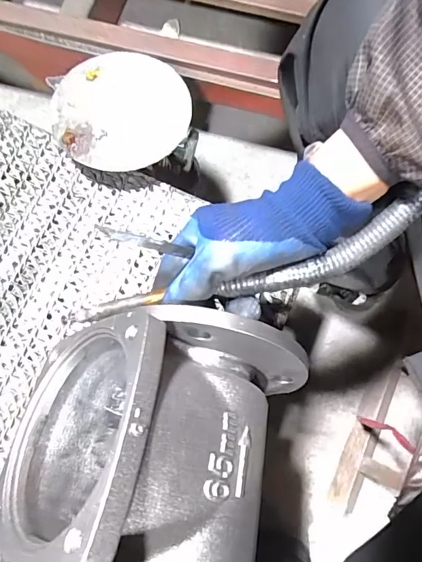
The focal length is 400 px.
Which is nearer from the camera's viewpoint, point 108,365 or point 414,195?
point 414,195

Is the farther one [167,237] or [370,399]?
[370,399]

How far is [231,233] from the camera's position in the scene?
0.275 metres

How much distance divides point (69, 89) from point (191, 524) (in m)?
0.485

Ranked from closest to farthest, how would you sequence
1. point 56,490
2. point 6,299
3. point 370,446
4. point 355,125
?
point 355,125 < point 56,490 < point 6,299 < point 370,446

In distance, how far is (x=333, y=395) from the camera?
0.637 meters

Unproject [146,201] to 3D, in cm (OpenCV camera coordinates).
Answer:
(-8.0, -10.0, 50.4)

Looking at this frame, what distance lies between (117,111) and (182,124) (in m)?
0.080

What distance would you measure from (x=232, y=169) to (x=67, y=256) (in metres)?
0.378

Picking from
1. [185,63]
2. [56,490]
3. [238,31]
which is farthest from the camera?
[238,31]

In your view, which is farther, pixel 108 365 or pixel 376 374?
pixel 376 374

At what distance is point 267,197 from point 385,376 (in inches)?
18.45

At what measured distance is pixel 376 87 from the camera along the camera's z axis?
23.5cm

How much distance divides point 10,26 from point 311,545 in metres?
0.935

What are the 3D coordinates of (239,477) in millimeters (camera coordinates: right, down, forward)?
(19, 132, 272)

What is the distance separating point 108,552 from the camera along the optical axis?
0.652ft

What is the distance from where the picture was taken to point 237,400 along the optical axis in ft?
0.961

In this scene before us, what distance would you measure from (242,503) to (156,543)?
2.48 inches

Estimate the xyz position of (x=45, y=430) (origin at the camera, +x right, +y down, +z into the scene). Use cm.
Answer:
(-13.3, 12.0, 32.4)

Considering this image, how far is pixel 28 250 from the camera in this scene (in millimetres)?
490

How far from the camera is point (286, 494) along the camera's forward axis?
0.592 metres

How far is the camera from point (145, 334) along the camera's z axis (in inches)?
9.76

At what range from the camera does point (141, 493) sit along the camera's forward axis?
0.226 meters
